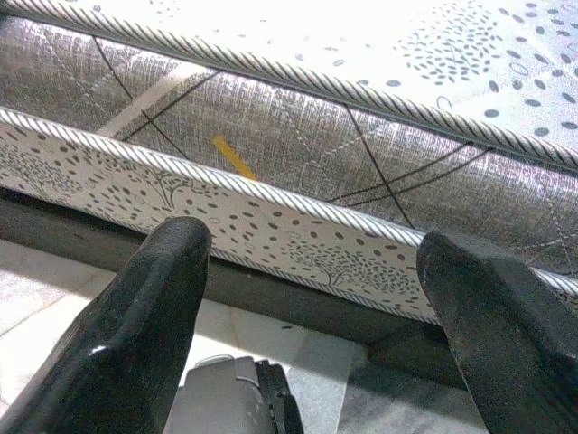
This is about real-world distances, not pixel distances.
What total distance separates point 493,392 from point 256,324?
0.478m

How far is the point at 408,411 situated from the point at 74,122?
511 millimetres

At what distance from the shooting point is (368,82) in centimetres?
18.5

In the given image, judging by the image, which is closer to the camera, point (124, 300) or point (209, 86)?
point (124, 300)

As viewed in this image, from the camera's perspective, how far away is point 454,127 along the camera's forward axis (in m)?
0.178

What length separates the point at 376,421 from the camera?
1.597ft

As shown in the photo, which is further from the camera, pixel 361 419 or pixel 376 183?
pixel 361 419

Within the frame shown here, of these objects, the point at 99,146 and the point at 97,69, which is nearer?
the point at 97,69

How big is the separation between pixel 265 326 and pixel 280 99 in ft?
1.316

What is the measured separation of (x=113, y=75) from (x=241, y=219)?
0.379 ft

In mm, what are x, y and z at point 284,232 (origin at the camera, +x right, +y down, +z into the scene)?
(-5, 10, 254)

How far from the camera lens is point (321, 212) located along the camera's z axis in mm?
212

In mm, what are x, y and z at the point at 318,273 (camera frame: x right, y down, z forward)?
(21, 45, 304)

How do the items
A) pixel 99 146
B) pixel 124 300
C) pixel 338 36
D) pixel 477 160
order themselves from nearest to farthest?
pixel 124 300, pixel 477 160, pixel 338 36, pixel 99 146

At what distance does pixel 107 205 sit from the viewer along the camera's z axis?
12.19 inches

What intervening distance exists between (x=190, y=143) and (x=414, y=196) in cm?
12.9

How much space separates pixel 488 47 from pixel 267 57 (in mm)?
126

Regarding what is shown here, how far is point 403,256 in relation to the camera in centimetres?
23.1

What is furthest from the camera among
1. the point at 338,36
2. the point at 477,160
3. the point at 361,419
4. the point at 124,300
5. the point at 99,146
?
the point at 361,419

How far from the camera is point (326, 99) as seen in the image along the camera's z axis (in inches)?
7.24

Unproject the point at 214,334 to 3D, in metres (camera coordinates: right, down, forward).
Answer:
(-0.110, 0.162, 0.513)

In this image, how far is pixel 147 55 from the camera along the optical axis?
19.2cm

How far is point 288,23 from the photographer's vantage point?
20.3cm
